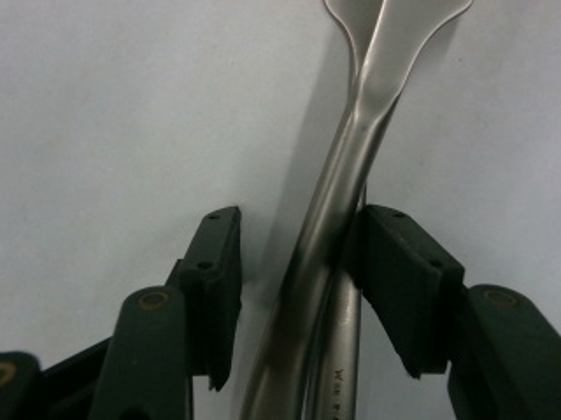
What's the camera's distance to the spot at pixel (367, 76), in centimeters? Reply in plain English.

Measured from the camera, the spot at pixel (367, 76) is 11 cm away.

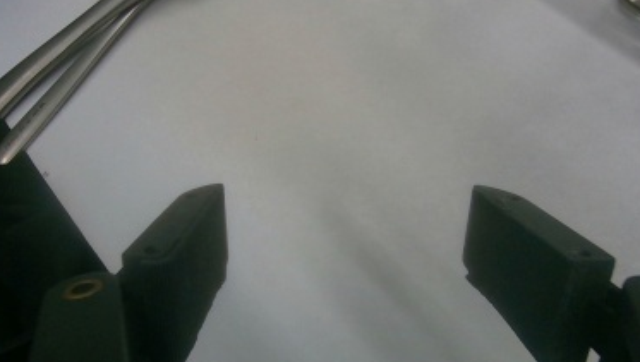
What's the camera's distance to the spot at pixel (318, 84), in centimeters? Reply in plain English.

Measured from the camera, the spot at pixel (318, 84) is 18 cm away.

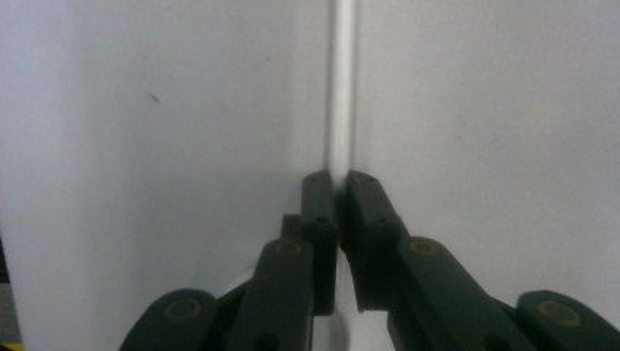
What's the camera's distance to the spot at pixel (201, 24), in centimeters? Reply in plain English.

Measured from the camera, the spot at pixel (201, 24) is 9 cm away.

